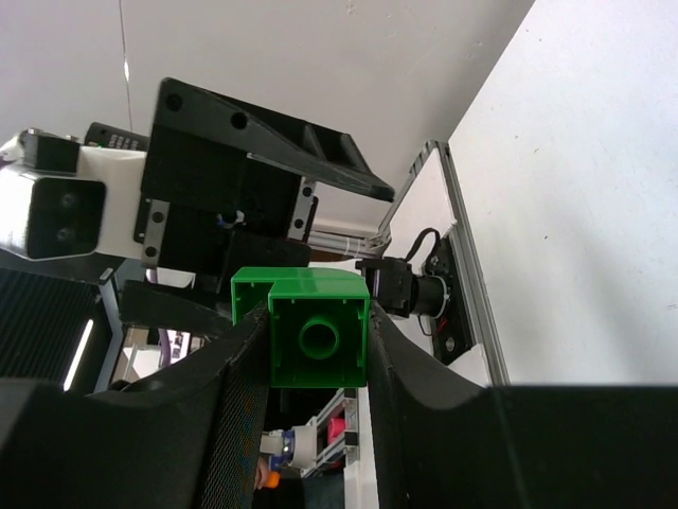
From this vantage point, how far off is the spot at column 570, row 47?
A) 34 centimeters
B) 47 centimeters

B)

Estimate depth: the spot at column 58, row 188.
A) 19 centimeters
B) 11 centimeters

A)

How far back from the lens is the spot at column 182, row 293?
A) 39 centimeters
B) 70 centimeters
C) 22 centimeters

C)

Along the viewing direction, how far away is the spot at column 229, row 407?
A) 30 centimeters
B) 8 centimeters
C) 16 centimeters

B)

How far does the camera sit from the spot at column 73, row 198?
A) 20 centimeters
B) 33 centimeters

A)

